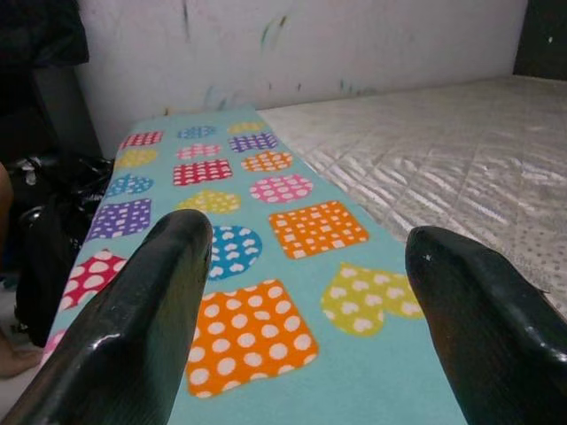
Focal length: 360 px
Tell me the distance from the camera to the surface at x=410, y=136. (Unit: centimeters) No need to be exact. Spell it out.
ninety-seven centimetres
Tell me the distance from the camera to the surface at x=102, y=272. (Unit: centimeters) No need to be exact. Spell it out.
fifty-one centimetres
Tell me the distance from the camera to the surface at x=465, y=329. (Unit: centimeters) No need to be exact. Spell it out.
seven centimetres
